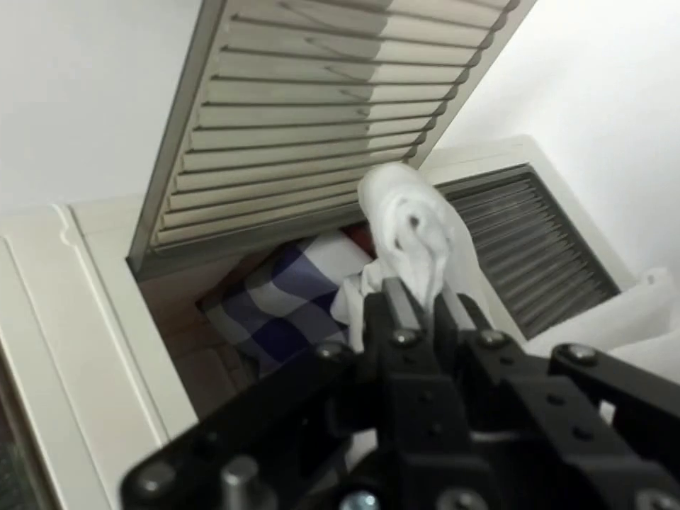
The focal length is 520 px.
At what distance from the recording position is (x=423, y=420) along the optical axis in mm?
93

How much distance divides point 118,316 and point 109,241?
0.04 meters

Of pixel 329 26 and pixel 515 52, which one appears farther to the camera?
pixel 515 52

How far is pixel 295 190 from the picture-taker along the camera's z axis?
300 mm

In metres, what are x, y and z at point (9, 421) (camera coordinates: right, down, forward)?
(-0.146, 0.073, 0.223)

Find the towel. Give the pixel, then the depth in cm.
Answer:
[414, 234], 16.9 cm

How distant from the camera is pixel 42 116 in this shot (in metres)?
0.50

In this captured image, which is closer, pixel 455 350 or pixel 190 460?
pixel 190 460

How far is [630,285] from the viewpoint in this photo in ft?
1.77

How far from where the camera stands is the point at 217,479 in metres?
0.09

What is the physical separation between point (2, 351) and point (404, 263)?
0.19 metres

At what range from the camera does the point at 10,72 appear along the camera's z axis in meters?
0.49

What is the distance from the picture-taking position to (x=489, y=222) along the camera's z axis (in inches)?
17.85

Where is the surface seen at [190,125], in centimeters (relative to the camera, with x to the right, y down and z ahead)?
(-6.3, -5.5, 21.7)

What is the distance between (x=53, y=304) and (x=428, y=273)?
185mm

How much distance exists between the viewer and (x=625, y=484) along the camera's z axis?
0.251 ft

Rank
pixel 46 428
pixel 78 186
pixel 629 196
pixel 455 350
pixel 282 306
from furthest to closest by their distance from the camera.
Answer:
pixel 629 196 > pixel 78 186 > pixel 282 306 > pixel 46 428 > pixel 455 350

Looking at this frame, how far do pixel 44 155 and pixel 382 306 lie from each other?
46.2 centimetres
